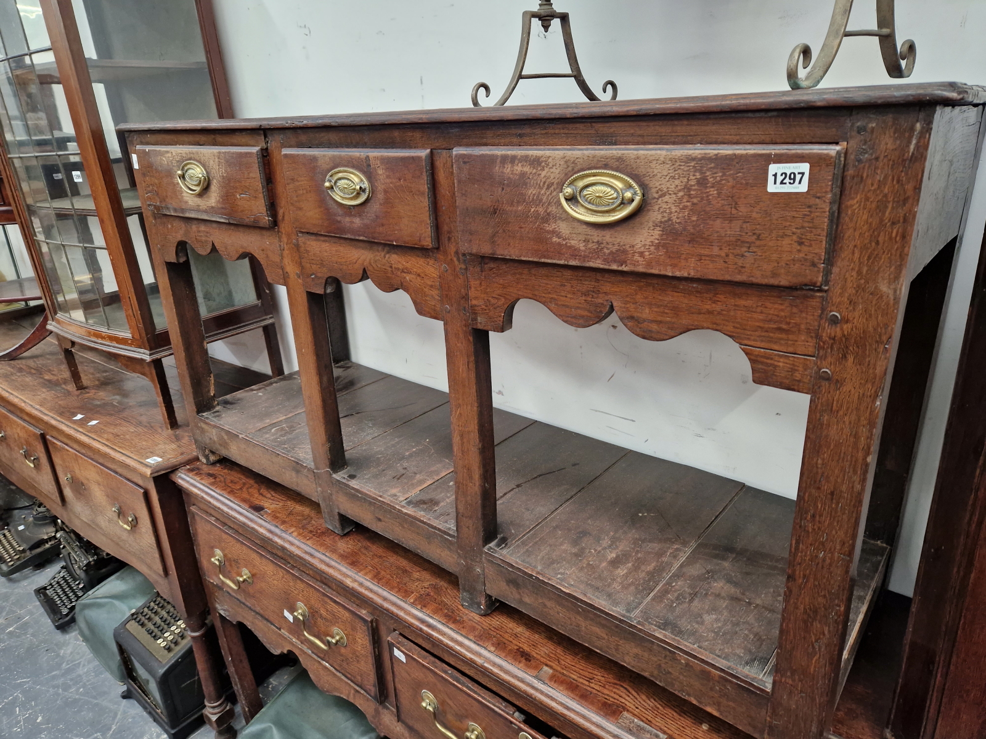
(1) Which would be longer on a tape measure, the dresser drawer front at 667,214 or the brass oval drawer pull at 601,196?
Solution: The dresser drawer front.
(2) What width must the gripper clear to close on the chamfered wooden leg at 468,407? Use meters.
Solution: 0.06 m.
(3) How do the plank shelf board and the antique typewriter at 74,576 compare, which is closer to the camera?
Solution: The plank shelf board.
